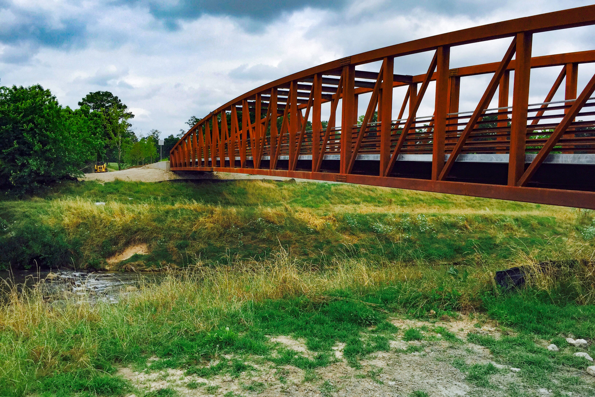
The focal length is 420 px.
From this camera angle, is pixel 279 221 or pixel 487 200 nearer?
pixel 279 221

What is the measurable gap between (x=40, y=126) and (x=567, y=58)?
32141mm

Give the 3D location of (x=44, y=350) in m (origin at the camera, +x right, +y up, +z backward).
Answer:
(-3.40, -2.05, -5.62)

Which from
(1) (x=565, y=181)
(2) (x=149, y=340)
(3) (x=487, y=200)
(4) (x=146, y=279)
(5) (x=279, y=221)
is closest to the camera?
(2) (x=149, y=340)

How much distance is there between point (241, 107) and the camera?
1078 inches

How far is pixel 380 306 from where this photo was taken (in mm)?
7688

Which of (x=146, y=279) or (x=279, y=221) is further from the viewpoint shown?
(x=279, y=221)

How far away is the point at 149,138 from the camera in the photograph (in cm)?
6662

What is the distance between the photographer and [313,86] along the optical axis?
16.3 m

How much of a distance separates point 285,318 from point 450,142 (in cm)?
599

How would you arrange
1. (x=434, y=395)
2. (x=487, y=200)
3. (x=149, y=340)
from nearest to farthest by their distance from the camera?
(x=434, y=395) → (x=149, y=340) → (x=487, y=200)

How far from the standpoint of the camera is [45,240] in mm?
20141

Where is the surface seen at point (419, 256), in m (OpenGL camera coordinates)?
(5.80, -2.74, -19.80)

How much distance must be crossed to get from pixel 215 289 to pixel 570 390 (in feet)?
22.1

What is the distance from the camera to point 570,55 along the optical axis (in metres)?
11.9

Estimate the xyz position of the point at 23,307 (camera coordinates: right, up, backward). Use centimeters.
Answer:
(-518, -206, -790)

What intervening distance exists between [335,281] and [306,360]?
3527 millimetres

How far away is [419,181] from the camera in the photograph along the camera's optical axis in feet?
34.8

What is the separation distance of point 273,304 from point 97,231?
17.7 metres

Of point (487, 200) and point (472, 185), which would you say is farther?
point (487, 200)

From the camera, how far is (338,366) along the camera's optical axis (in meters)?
5.43

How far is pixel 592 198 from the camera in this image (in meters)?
7.43

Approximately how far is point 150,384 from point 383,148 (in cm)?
880
